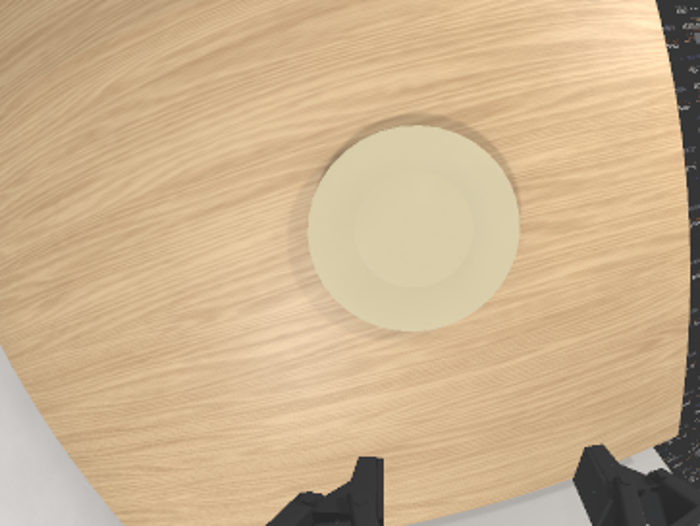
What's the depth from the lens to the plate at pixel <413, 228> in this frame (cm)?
41.1 cm

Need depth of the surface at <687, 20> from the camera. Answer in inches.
42.9 in

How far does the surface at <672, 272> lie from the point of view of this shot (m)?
0.418 m

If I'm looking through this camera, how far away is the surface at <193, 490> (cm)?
54.1 cm

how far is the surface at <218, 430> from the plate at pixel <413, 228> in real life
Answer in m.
0.332 m

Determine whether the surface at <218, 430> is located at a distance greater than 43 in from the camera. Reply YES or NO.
NO

